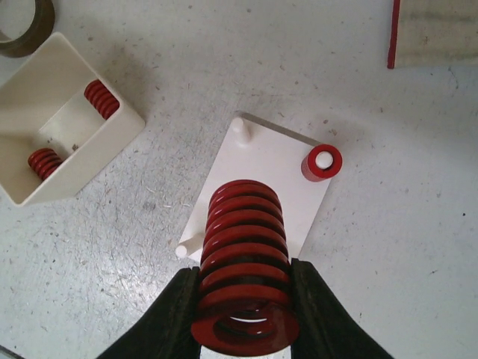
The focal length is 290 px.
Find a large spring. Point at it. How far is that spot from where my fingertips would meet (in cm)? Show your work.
Where the fingertips would meet: pixel (239, 278), depth ≈ 9.6 cm
Large spring: pixel (246, 317), depth ≈ 8.3 cm
Forward = object depth - fingertip depth = 8.3 - 9.6 = -1.3 cm
Right of the fingertips ≈ 0.2 cm
Down from the fingertips ≈ 0.7 cm
Distance = √(forward² + right² + down²) = √((-1.3)² + 0.2² + 0.7²) = 1.5 cm
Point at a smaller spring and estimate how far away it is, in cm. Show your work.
Location: (43, 161)
Edges: (34, 170), (54, 151)
Apparent span = √((54 - 34)² + (170 - 151)²) = 28 px
Physical span ≈ 2.9 cm
Distance = focal length × physical span / apparent span = 290 × 2.9 / 28 = 30.0 cm
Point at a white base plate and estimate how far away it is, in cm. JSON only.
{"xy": [269, 160], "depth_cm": 31.9}
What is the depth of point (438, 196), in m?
0.30
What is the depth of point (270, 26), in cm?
33.2
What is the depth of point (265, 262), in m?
0.09
